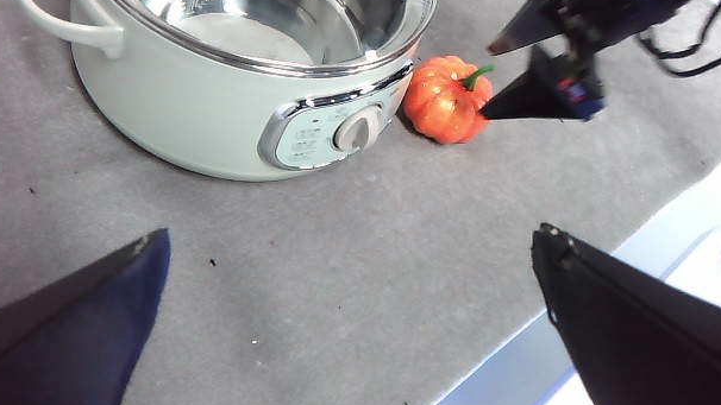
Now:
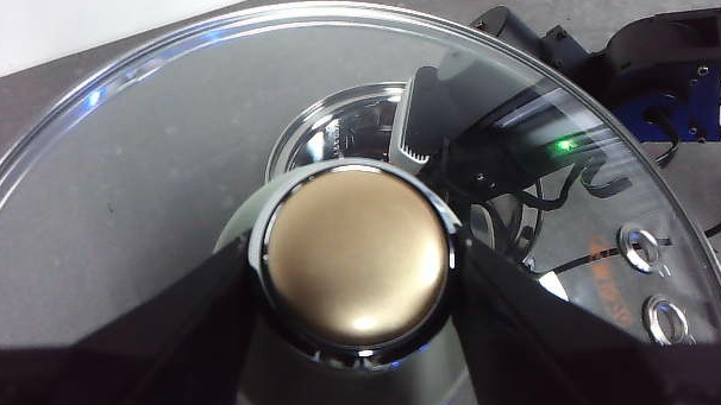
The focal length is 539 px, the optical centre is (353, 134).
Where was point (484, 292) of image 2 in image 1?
on the gripper
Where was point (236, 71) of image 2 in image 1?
out of view
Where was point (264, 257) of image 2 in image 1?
moved
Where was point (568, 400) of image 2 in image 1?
on the gripper
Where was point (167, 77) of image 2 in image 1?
out of view
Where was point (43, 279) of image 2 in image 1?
out of view
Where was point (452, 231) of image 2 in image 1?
moved
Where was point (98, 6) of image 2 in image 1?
out of view
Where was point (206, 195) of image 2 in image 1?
out of view
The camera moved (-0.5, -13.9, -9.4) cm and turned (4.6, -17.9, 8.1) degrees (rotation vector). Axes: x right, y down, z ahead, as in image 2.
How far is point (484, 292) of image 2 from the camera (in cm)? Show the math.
Match in image 1: it moves with the camera, so can't triangulate
Estimated depth ≈ 9.8 cm
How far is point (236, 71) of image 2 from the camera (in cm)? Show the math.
Match in image 1: out of view, so can't triangulate
Estimated depth ≈ 19.8 cm
